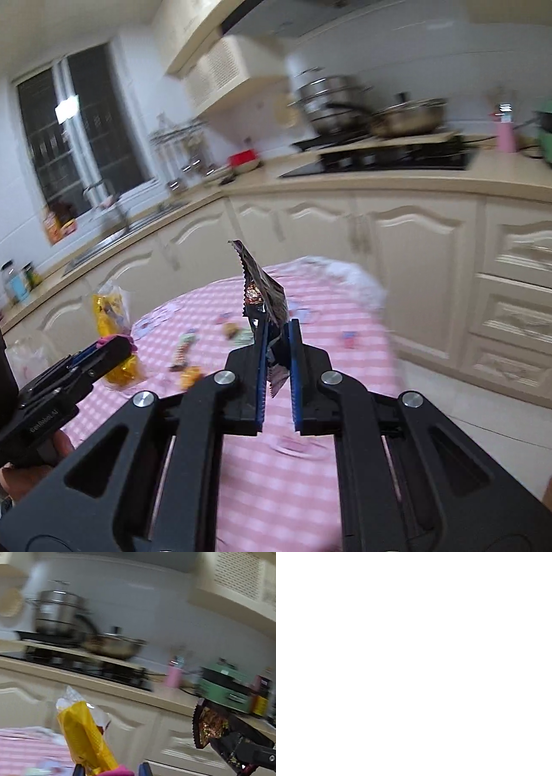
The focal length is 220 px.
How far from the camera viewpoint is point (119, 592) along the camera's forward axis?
1334 millimetres

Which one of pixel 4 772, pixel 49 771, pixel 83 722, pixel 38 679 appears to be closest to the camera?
pixel 83 722

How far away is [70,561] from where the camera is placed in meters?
1.336

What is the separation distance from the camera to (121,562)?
1.324 meters

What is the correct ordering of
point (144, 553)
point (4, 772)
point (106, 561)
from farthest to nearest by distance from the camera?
point (106, 561) > point (144, 553) > point (4, 772)

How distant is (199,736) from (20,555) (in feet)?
4.843

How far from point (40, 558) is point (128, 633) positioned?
871 mm

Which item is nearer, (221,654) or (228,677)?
(228,677)

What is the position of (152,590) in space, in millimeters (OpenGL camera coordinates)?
(100, 475, -1325)

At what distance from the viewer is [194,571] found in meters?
1.213

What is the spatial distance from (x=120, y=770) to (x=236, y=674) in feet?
3.059

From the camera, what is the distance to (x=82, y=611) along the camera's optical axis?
1121 millimetres

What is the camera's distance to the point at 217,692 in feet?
3.010

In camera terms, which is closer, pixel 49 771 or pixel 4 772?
pixel 4 772

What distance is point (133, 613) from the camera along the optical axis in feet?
4.389

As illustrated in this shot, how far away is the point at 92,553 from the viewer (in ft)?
4.335

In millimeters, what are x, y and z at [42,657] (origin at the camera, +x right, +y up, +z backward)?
(-460, 45, -980)

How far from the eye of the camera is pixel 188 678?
1.313 m

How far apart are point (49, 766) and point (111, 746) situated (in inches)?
19.75

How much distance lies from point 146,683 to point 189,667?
42.5 cm

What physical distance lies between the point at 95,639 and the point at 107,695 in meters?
0.280

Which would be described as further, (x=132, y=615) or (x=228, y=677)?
(x=132, y=615)

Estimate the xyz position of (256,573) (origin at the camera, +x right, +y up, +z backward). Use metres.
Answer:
(0.649, 0.536, -0.986)
